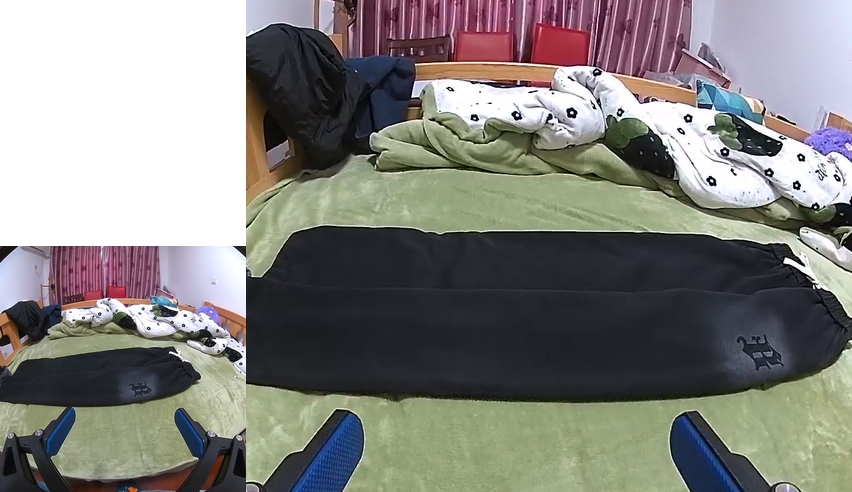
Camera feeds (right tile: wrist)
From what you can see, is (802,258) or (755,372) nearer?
(755,372)

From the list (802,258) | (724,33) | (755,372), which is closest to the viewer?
(755,372)

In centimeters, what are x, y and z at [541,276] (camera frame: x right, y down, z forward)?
(-1.0, 4.2, 51.9)

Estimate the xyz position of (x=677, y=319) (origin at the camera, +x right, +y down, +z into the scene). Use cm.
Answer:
(15.9, 8.5, 42.9)

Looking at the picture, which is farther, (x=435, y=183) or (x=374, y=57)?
(x=374, y=57)

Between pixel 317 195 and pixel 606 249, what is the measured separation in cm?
62.9

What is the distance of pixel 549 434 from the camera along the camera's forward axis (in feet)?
0.982

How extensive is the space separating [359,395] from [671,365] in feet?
1.083

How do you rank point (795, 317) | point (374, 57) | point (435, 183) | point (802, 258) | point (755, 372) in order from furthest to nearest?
point (374, 57), point (435, 183), point (802, 258), point (795, 317), point (755, 372)

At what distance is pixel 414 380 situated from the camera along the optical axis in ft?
1.057

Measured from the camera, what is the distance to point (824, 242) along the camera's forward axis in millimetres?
772

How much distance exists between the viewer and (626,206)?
781 mm

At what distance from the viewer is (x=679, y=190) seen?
88.3 cm

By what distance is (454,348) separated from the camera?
0.359 m

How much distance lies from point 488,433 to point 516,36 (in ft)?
7.904

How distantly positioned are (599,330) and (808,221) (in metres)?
0.805

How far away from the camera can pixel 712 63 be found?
2.046 m

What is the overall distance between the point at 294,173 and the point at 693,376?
100.0cm

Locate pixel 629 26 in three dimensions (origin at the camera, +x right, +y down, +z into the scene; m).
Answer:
(0.585, -1.567, 2.223)

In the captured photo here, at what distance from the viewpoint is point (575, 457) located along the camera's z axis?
282mm

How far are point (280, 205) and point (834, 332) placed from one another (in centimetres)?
108.4

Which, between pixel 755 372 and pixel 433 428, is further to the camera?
pixel 755 372

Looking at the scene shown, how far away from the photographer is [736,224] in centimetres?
82.0
